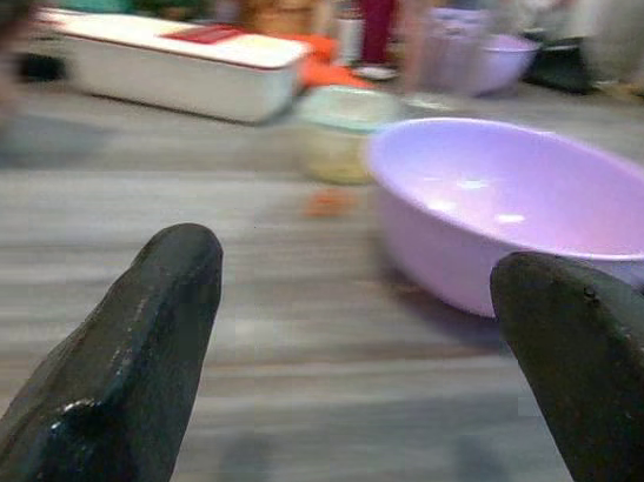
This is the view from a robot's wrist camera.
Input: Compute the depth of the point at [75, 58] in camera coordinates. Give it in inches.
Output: ~16.5in
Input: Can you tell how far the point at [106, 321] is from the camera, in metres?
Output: ~0.065m
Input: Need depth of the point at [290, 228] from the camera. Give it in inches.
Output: ~10.9in
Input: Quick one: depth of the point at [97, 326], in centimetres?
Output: ~6.5cm
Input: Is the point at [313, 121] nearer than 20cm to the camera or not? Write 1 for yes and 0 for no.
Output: 0
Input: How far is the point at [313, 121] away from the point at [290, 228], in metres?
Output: ~0.081m
